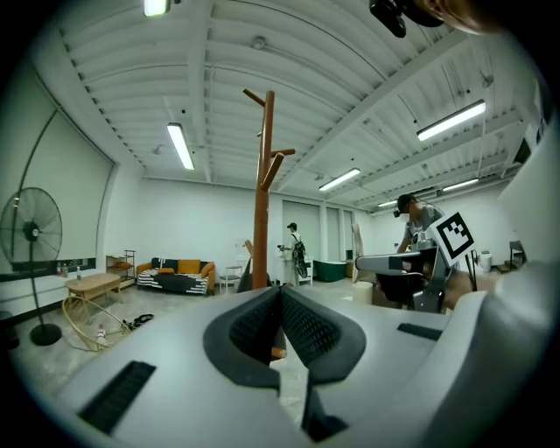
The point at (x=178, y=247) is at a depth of 3.5 m.
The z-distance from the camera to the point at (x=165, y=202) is 3.5 m.
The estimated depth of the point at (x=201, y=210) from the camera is 4.0 m.
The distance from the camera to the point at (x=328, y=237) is 5.6 m.
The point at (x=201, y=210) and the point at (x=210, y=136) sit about 2.4 m from each other.
